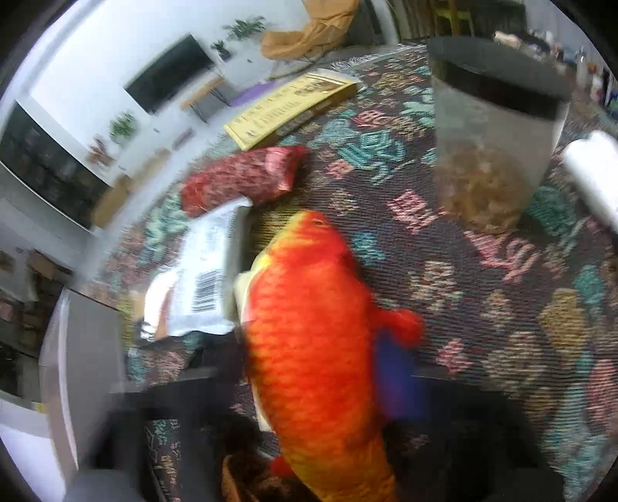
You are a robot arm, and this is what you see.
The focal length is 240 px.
Comparing the yellow box at (290, 103) with the orange plush fish at (309, 328), the nearer to the camera is the orange plush fish.
The estimated depth of the patterned tablecloth at (483, 270) from the camera is 14 centimetres.
The z-distance from the camera to the red patterned pouch at (239, 177) is 21 centimetres.
The estimated depth of the white barcoded packet at (205, 270) from the camera is 18 centimetres.
Measured from the camera, the farther of point (223, 221) and point (511, 236) is point (223, 221).
